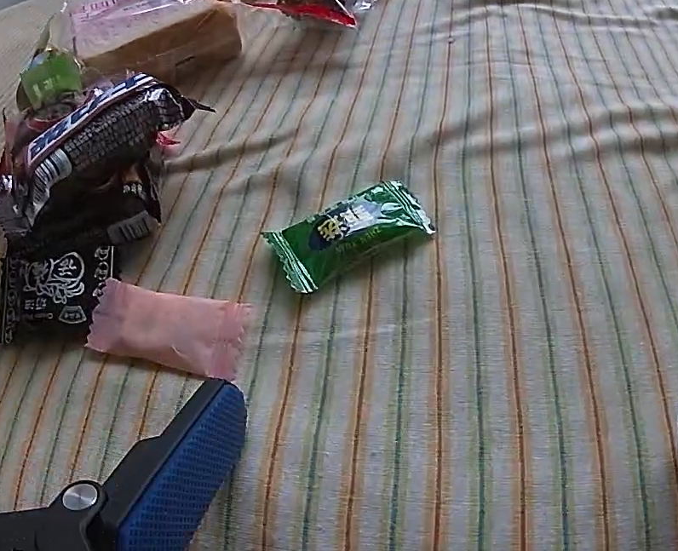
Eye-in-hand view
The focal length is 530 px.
<question>the depth at the surface at x=43, y=168? Use centimeters. Reply in plain English.</question>
<answer>It's roughly 14.0 centimeters from the lens.</answer>
<question>I'd like to know the distance between the surface at x=168, y=430 and the surface at x=43, y=168. Use centimeters. Reply in plain English.</question>
<answer>~9.4 centimeters</answer>
<question>Which one is deeper in the image, the surface at x=210, y=339 or the surface at x=393, y=154? Reply in plain English.</question>
<answer>I think the surface at x=393, y=154.</answer>
<question>depth from camera for the surface at x=168, y=430
Use centimeters. Reply in plain English.</question>
<answer>Roughly 9.6 centimeters from the viewpoint.</answer>
<question>Which of the two, the surface at x=634, y=516 or the surface at x=500, y=222, is further from the camera? Reply in plain English.</question>
<answer>The surface at x=500, y=222.</answer>
<question>For this image, determine the depth of the surface at x=478, y=292. Use centimeters. Reply in plain English.</question>
<answer>It's roughly 13.6 centimeters from the lens.</answer>
